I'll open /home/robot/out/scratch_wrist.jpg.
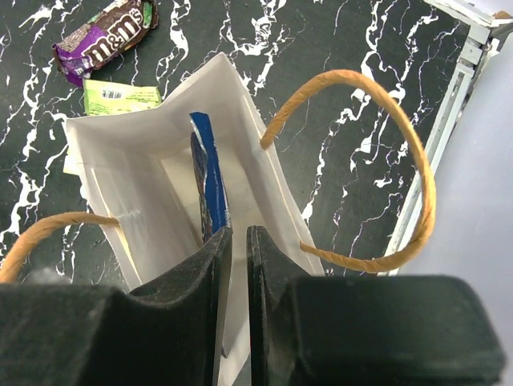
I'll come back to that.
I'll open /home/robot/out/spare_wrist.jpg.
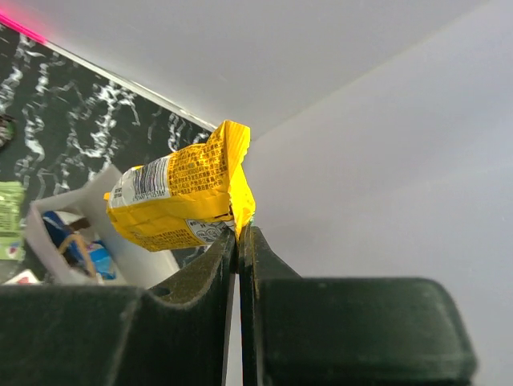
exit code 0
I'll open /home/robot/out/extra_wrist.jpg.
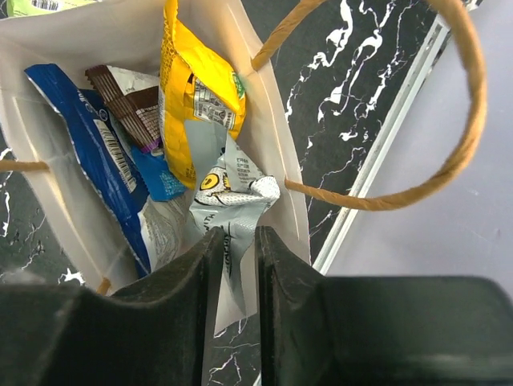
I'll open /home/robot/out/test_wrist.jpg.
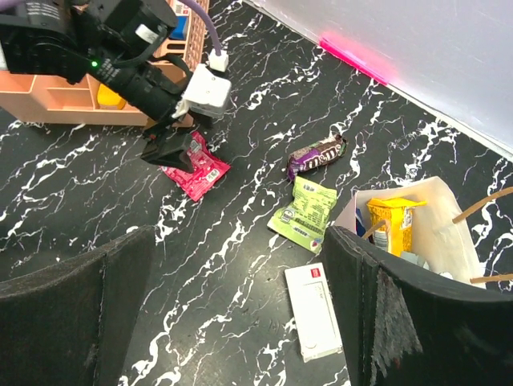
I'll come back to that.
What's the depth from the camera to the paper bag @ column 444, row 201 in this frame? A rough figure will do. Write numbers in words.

Three hundred eleven millimetres.

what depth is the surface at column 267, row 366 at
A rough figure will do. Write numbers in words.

Four hundred thirty-eight millimetres.

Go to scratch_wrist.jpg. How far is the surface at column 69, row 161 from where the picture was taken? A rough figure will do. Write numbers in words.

Three hundred twelve millimetres.

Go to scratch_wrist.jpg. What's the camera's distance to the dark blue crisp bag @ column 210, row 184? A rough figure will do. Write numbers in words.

One hundred seventy-two millimetres.

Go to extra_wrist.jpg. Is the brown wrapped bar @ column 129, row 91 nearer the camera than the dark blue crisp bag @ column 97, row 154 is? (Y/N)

N.

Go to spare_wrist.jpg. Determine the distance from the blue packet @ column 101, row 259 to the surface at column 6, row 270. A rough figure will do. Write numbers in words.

One hundred twenty-eight millimetres.

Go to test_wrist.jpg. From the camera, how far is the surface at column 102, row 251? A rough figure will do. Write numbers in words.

One hundred four millimetres.

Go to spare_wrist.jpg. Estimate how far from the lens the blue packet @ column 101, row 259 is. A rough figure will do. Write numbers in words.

Four hundred five millimetres.

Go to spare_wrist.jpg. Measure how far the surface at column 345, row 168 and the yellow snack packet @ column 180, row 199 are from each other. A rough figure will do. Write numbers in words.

Three hundred eighty-one millimetres.

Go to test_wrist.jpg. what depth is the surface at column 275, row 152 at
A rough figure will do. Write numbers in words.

Five hundred forty-eight millimetres.

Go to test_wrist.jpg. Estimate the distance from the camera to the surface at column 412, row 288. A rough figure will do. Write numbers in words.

Seventy-three millimetres.

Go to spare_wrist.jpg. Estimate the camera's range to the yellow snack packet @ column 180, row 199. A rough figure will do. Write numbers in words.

One hundred thirty-nine millimetres.

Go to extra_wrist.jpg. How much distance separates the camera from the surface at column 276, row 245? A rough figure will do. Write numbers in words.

One hundred twelve millimetres.

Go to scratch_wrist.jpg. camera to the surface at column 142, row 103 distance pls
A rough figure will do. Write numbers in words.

Three hundred twenty-six millimetres.

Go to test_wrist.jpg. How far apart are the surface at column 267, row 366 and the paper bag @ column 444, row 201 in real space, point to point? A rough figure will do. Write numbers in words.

Three hundred fifteen millimetres.

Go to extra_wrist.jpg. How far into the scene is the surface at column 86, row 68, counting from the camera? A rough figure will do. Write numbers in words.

One hundred ninety-two millimetres.

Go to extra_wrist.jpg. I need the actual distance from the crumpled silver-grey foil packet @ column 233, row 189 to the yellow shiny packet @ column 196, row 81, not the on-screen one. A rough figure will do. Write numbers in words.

Fifty-five millimetres.

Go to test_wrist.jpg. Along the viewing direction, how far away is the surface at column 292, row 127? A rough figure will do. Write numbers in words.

Five hundred sixty-four millimetres.

